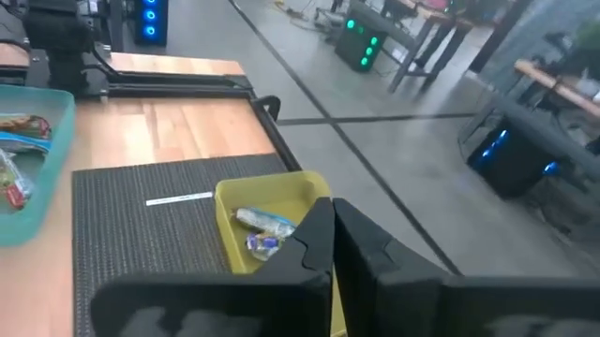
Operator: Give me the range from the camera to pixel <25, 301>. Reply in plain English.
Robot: Pixel <25, 301> appears at a camera distance of 33.3 cm.
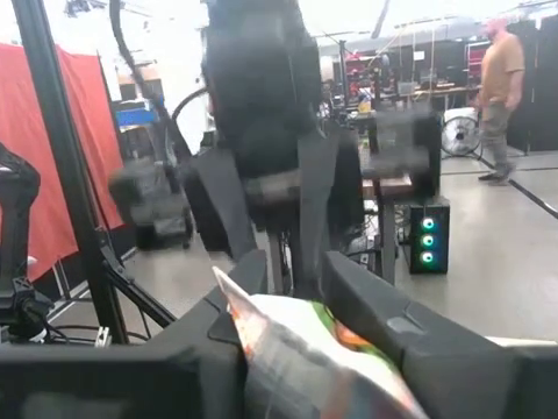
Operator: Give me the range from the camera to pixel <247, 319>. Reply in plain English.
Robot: Pixel <247, 319> appears at a camera distance of 6.6 cm.
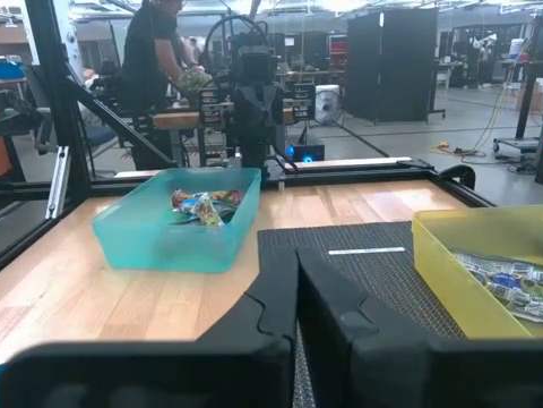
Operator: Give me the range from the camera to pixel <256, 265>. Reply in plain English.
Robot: Pixel <256, 265> appears at a camera distance of 47.2 cm.
